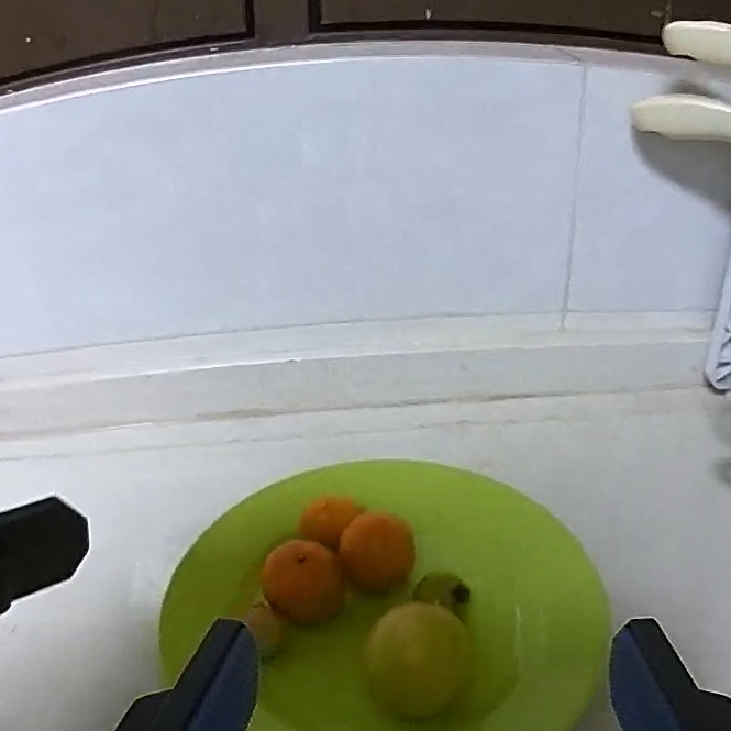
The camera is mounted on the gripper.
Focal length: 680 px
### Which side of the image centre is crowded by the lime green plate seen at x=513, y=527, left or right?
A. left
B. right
B.

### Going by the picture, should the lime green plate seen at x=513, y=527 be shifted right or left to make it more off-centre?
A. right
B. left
A.

